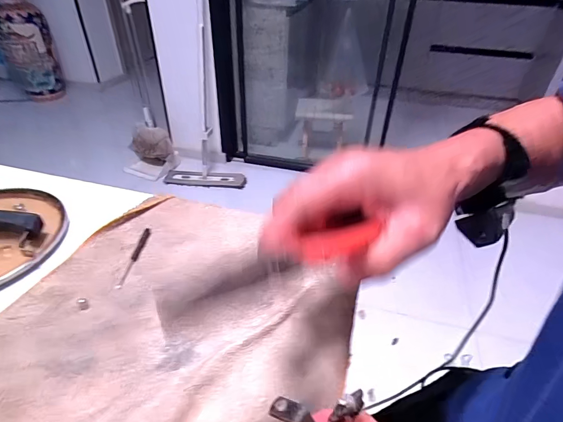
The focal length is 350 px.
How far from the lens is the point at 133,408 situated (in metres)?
0.25

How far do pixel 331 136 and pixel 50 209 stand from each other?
5.624ft

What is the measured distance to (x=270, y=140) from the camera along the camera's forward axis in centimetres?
199.9

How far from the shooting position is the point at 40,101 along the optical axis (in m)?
2.35

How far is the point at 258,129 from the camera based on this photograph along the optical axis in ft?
6.39

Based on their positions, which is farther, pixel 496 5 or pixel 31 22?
pixel 31 22

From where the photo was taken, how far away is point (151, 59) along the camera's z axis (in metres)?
1.59

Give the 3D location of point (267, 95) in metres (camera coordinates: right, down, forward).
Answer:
(-0.074, -0.605, 1.836)

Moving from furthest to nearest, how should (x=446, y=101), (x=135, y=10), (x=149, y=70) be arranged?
1. (x=446, y=101)
2. (x=149, y=70)
3. (x=135, y=10)

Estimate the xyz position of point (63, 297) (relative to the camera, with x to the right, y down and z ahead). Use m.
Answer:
(-0.200, 0.079, 0.322)

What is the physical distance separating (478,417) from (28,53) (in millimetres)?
2757

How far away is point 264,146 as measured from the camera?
6.609ft

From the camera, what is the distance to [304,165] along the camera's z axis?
185.6 centimetres

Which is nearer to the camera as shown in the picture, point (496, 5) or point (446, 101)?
point (496, 5)

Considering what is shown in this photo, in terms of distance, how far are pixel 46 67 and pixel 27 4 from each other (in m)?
0.35

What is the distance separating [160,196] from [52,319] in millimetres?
182

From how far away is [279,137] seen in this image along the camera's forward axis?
1.99 m

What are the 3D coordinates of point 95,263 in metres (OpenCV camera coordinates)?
(-0.189, 0.053, 0.357)

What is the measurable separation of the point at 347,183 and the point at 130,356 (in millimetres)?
217

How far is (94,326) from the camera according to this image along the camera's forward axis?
11.77 inches

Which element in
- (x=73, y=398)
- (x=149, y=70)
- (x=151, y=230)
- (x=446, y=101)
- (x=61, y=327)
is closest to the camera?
(x=73, y=398)

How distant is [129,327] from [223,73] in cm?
158.5

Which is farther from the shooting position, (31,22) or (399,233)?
(31,22)
